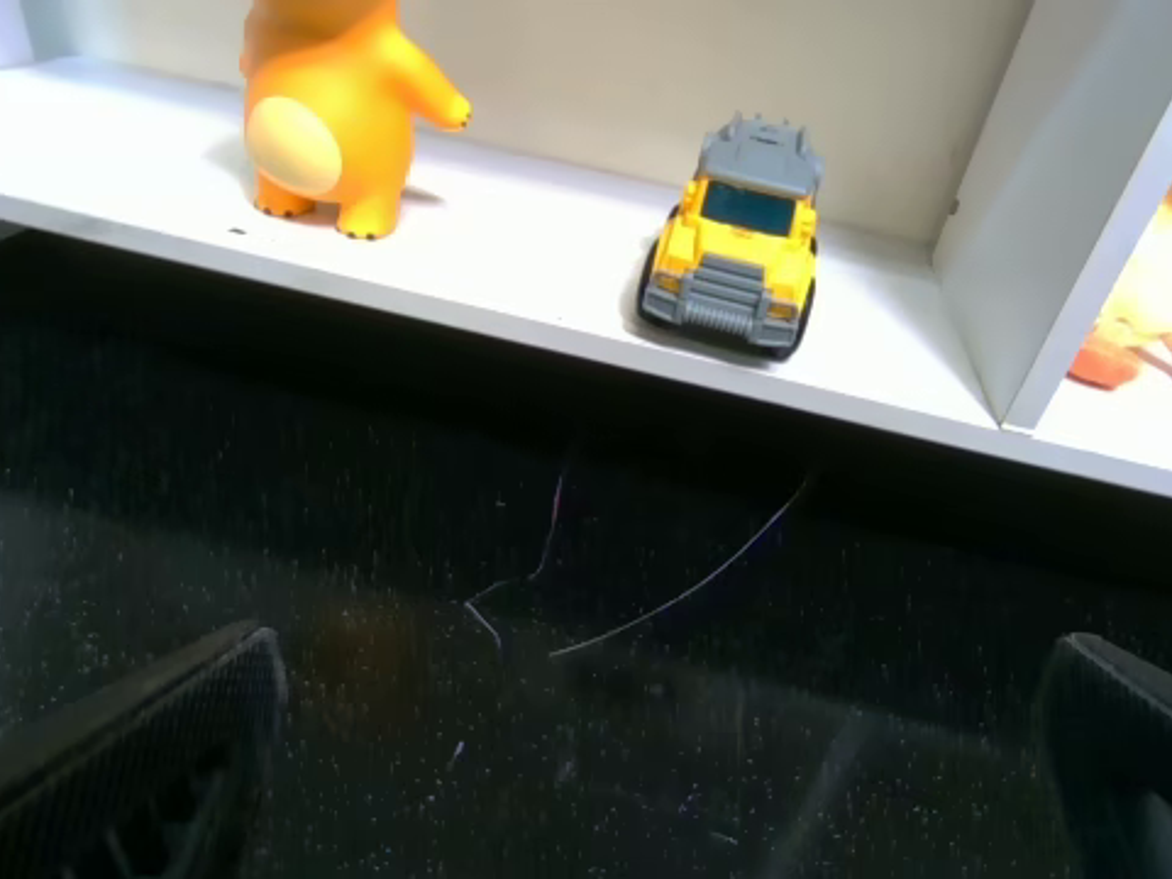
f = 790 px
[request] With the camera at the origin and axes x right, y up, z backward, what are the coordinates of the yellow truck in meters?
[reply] (0.039, 0.053, -0.275)
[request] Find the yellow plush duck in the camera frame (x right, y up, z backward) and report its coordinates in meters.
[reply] (0.234, 0.067, -0.333)
